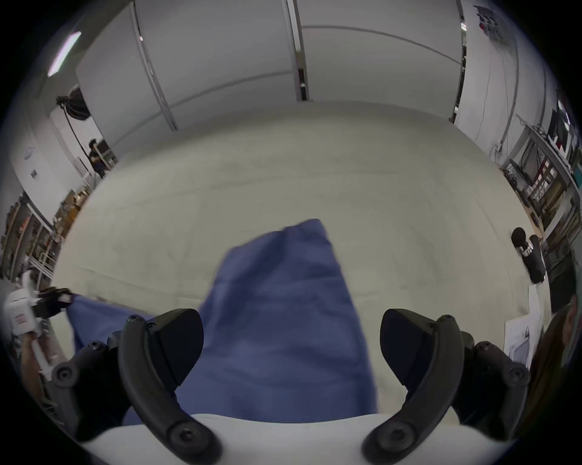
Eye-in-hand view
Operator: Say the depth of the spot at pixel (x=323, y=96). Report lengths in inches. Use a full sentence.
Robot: The camera sees the spot at pixel (x=323, y=96) at a depth of 33.7 inches.
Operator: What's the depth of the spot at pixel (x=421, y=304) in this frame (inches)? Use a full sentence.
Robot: From where the picture was taken, the spot at pixel (x=421, y=304) is about 6.0 inches away.
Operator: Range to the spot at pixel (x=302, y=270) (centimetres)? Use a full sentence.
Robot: In this image, the depth of the spot at pixel (x=302, y=270) is roughly 19.0 centimetres.
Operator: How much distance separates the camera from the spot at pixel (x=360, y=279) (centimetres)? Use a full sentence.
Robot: The range from the camera to the spot at pixel (x=360, y=279) is 18.1 centimetres.
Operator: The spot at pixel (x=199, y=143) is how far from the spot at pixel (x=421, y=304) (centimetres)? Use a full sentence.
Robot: The spot at pixel (x=421, y=304) and the spot at pixel (x=199, y=143) are 63.4 centimetres apart.
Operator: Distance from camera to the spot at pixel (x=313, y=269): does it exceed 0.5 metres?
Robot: no
